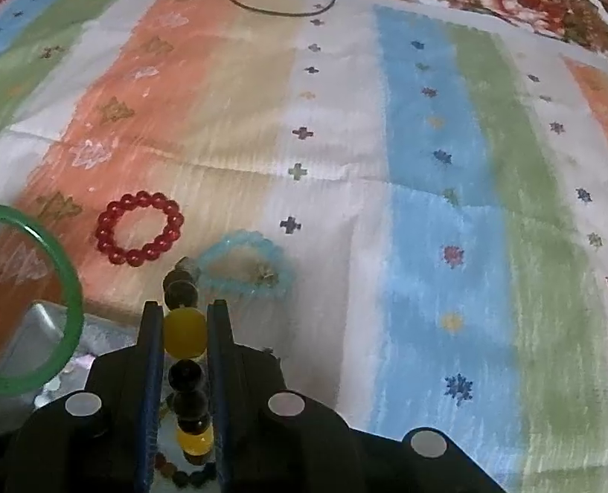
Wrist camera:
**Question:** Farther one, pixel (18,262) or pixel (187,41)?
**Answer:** pixel (187,41)

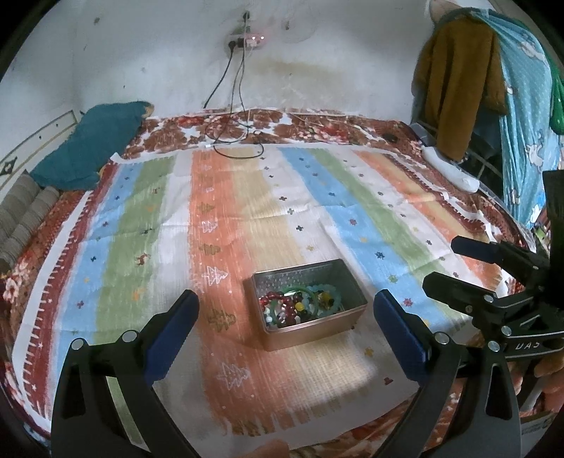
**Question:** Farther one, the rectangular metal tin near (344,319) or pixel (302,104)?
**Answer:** pixel (302,104)

